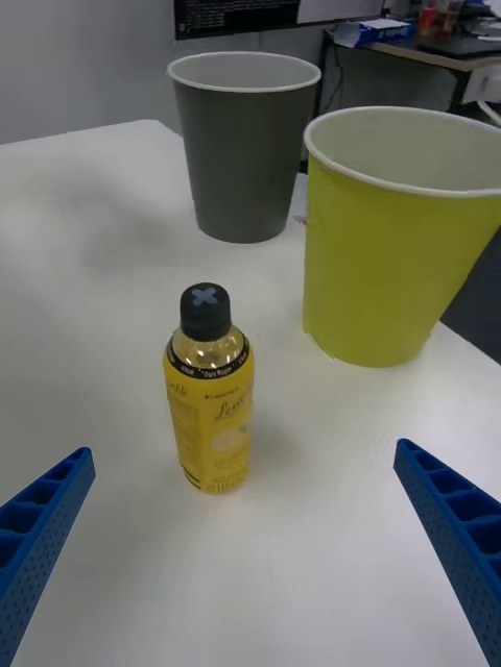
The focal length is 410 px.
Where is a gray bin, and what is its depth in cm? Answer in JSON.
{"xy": [242, 130], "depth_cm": 52.2}
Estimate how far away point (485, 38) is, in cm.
189.9
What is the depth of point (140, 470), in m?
0.38
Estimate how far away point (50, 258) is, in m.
0.62
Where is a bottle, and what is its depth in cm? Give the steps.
Pixel: (209, 373)
Opposite edges: (167, 388), (252, 388)
Apparent span = 252 - 167 = 85 px
Physical span ≈ 5.8 cm
Depth = focal length × physical span / apparent span = 410 × 5.8 / 85 = 28.0 cm
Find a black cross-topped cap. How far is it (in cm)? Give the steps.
Pixel: (203, 311)
Opposite edges: (206, 282), (206, 341)
Apparent span = 341 - 282 = 59 px
Physical span ≈ 3.6 cm
Depth = focal length × physical span / apparent span = 410 × 3.6 / 59 = 25.0 cm
